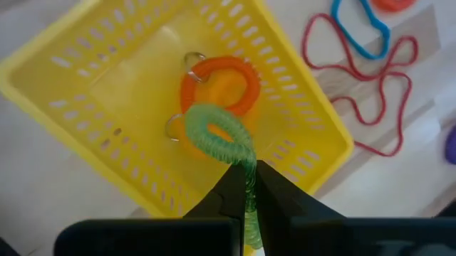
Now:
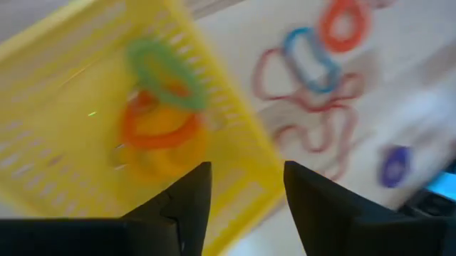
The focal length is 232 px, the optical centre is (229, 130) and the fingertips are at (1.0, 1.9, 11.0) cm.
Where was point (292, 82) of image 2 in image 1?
[341, 48]
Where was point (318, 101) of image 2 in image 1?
[369, 69]
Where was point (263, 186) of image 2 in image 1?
[322, 154]
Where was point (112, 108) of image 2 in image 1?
[166, 79]
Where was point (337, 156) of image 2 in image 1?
[393, 129]
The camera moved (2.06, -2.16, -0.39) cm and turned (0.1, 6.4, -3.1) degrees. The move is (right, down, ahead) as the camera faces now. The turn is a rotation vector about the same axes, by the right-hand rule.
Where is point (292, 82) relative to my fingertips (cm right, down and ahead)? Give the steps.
Same point in image 1: (341, 48)
Lens distortion: small
Without the rotation = (341, 48) rotated by (-0.1, -6.4, 3.1) degrees = (314, 57)
Disparity in y = 57 - 82 = -25 px
Pixels from centre = 57 - 130 = -73 px
Depth = (focal length × move down - pixels from centre × move ahead) / disparity = (232 × (-2.16) - (-73) × (-0.39)) / (-25) = (-501.12 - 28.47) / (-25) = -529.59 / (-25) = 21.2 cm
Right of the camera = (x - centre x) × depth / focal length = (292 - 229) × 21.2 / 232 = 5.8 cm
Down from the camera = (y - centre y) × depth / focal length = (82 - 130) × 21.2 / 232 = -4.4 cm
From the fingertips = (right, down, depth) - fingertips = (5.8, -4.4, 21.2) - (1.0, 1.9, 11.0) = (4.8, -6.3, 10.2) cm
Between the fingers? no
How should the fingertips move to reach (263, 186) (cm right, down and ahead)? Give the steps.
Same point in image 1: (322, 154)
Lens distortion: small
Without the rotation = (322, 154) rotated by (-0.1, -6.4, 3.1) degrees = (292, 158)
Disparity in x = 292 - 263 = 29 px
Pixels from centre = 292 - 229 = 63 px
Depth = (focal length × move right - pixels from centre × move ahead) / disparity = (232 × 2.06 - 63 × (-0.39)) / 29 = (477.92 - (-24.57)) / 29 = 502.49 / 29 = 17.3 cm
Right of the camera = (x - centre x) × depth / focal length = (263 - 229) × 17.3 / 232 = 2.5 cm
Down from the camera = (y - centre y) × depth / focal length = (186 - 130) × 17.3 / 232 = 4.2 cm
From the fingertips = (right, down, depth) - fingertips = (2.5, 4.2, 17.3) - (1.0, 1.9, 11.0) = (1.5, 2.3, 6.3) cm
Between the fingers? no
